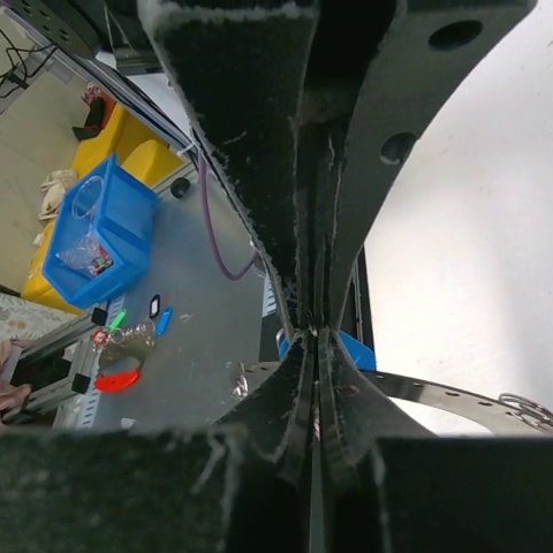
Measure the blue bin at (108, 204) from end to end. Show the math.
True size ≈ 24.4 cm
Opposite edges: (53, 285), (149, 189)
Size in the image = √((149 − 53)² + (285 − 189)²) = 136 px
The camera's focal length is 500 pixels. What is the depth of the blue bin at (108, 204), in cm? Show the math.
Depth = focal length × true size ÷ size in the image = 500 × 24.4 ÷ 136 = 89.7 cm
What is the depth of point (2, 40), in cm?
73.1
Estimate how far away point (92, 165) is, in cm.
277.6
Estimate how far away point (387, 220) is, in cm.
55.8
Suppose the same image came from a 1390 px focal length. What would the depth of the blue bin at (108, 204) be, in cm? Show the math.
Depth = focal length × true size ÷ size in the image = 1390 × 24.4 ÷ 136 = 249.4 cm
